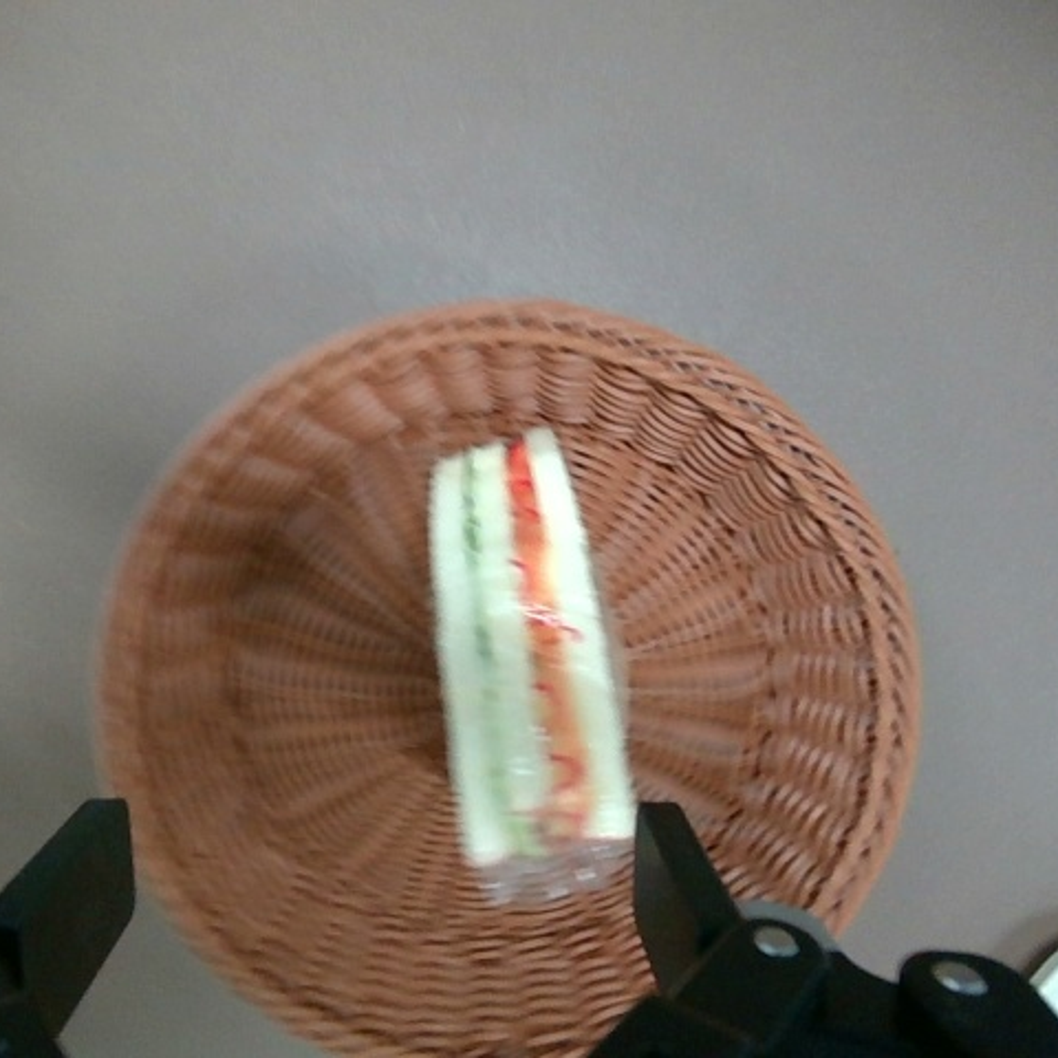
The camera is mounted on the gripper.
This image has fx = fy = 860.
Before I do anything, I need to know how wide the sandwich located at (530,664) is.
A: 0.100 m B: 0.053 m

B

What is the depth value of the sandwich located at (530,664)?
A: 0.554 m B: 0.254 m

B

